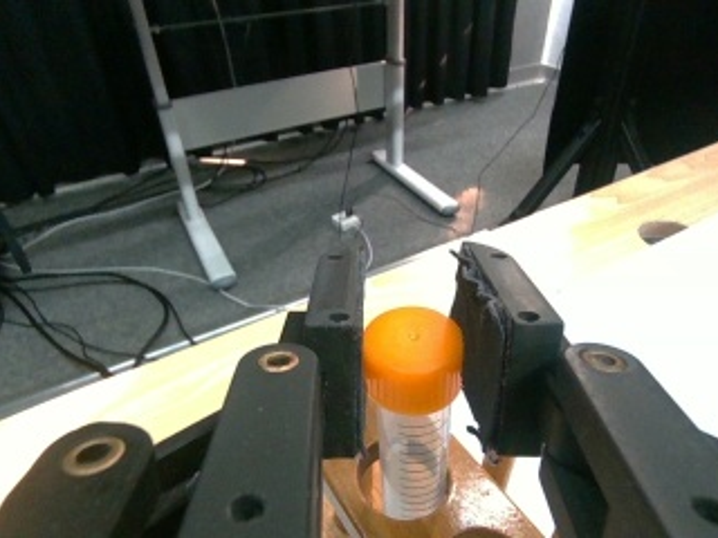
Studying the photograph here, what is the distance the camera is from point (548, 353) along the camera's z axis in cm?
7.3

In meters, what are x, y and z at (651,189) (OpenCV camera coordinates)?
(0.270, -0.073, 0.443)

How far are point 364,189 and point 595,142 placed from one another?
749 millimetres

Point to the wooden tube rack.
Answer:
(431, 530)

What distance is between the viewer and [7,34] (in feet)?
4.802

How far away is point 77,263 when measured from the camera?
4.683ft

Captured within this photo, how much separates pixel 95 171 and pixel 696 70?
1.883 metres

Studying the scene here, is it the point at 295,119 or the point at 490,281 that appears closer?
the point at 490,281

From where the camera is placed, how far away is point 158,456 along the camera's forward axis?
6.4cm

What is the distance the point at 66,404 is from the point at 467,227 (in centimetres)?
135.8

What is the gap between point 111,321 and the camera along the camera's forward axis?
48.29 inches

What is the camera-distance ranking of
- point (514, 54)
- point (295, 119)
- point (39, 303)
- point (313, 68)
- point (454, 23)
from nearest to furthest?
1. point (39, 303)
2. point (295, 119)
3. point (313, 68)
4. point (454, 23)
5. point (514, 54)

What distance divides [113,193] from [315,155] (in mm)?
757

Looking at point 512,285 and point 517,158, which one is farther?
point 517,158

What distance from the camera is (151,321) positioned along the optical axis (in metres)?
1.223

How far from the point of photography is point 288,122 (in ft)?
5.166

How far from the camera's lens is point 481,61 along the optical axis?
7.479ft

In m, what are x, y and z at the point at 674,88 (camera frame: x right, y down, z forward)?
(0.774, -0.444, 1.176)
